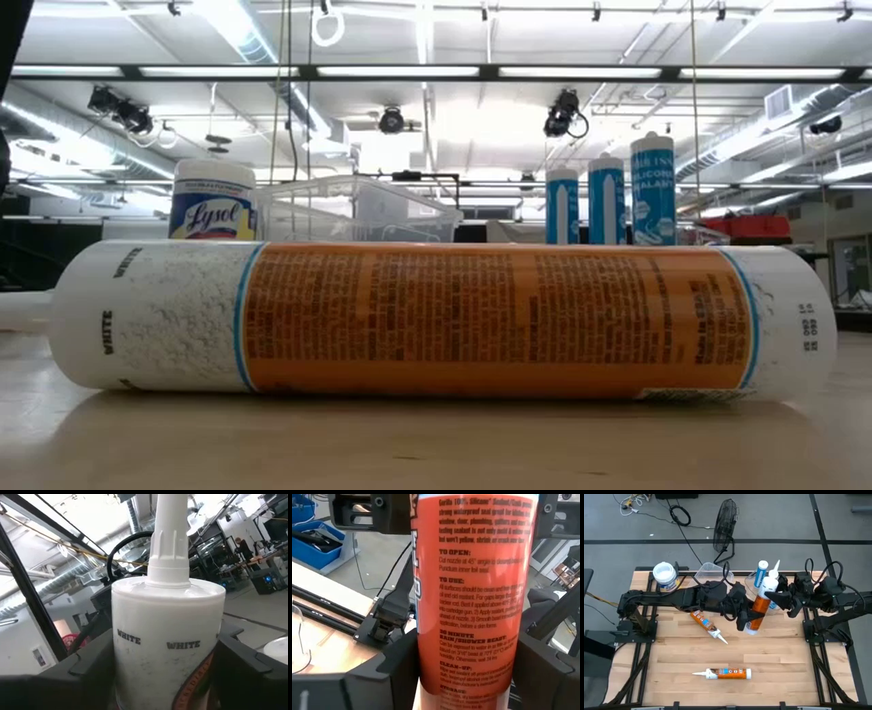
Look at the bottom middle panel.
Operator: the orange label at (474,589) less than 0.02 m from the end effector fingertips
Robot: no
